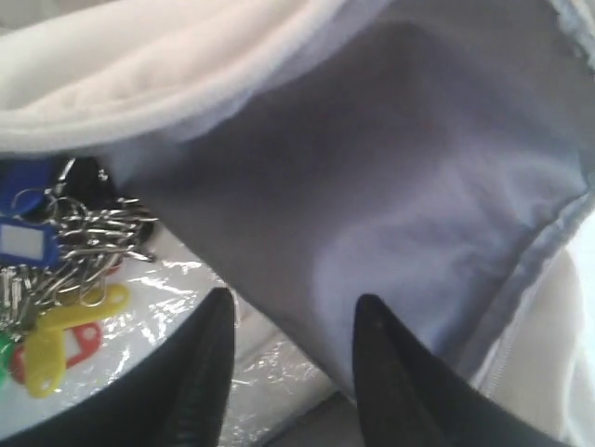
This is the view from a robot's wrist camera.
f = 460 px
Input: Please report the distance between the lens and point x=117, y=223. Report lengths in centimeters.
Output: 23.2 centimeters
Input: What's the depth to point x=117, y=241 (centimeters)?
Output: 23.4 centimeters
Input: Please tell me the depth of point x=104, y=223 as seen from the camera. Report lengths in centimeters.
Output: 23.0 centimeters
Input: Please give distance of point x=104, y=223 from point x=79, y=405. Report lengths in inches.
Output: 7.0 inches
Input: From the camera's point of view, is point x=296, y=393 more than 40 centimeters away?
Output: no
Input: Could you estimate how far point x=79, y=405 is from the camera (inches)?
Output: 2.6 inches
